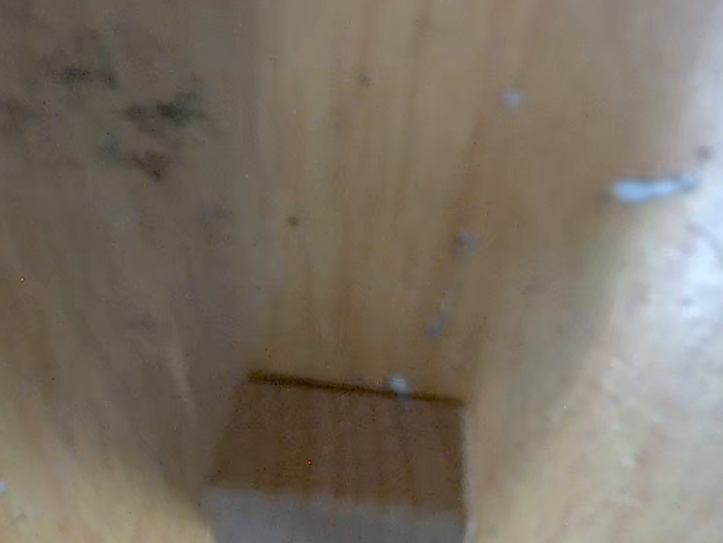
Q1. is the surface at [277, 225] more distant from the lens than the surface at [540, 527]
True or false?
A1. False.

Q2. Camera distance of the surface at [11, 414]?
A2. About 0.094 m.

Q3. Can you tell how far the surface at [670, 438] is from the camera?
A3. About 0.074 m.

Q4. Give me the depth of the surface at [220, 381].
A4. About 0.081 m.

